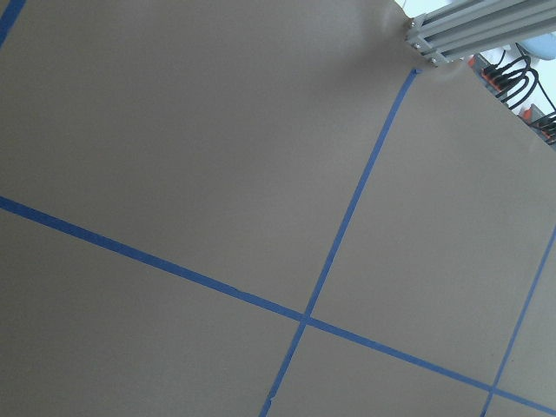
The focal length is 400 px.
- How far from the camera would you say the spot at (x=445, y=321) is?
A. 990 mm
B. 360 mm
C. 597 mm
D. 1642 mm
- C
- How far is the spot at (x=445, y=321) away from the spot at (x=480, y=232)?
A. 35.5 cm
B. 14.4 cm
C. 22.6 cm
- B
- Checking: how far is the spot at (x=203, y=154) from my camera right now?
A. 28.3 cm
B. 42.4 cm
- B
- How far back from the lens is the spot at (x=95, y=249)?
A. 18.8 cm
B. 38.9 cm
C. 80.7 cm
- B
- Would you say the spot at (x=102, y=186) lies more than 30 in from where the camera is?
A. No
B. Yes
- A
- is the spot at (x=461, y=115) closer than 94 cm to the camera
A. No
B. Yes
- B
